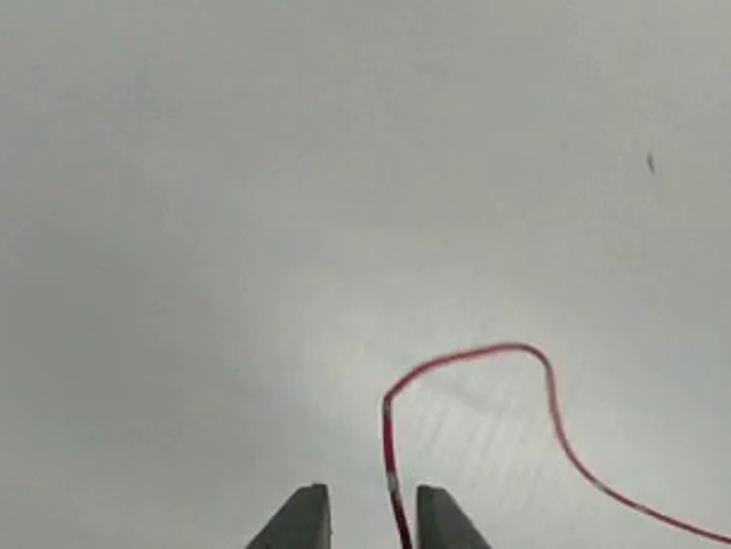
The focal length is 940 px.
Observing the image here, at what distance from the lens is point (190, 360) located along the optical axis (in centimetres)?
33.8

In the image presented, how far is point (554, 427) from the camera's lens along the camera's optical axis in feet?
1.155

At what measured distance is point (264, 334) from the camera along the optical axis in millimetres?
341

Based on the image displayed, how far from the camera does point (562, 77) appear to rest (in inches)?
13.91

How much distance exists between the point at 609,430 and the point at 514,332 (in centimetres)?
5.4

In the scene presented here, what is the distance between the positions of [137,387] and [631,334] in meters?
0.186

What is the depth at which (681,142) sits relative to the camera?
0.358 metres

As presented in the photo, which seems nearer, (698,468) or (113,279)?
(113,279)

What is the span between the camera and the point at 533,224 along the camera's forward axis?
35.2 cm

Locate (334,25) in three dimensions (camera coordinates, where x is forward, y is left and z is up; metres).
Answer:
(0.344, 0.013, 0.087)

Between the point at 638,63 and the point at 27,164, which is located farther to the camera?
the point at 638,63

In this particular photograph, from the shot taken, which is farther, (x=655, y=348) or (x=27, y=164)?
(x=655, y=348)

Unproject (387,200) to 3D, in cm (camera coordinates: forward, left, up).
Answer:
(34.6, -0.6, 2.6)

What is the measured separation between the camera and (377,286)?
0.345 meters

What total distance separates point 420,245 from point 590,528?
12.8 cm

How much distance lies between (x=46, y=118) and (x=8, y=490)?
0.440ft

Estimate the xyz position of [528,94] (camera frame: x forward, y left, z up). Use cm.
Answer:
(35.2, -5.8, 6.4)

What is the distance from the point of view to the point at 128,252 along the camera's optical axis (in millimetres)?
336

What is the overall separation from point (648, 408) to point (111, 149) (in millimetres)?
221

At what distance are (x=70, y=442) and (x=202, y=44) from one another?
0.150 metres

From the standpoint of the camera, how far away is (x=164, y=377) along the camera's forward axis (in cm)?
33.8
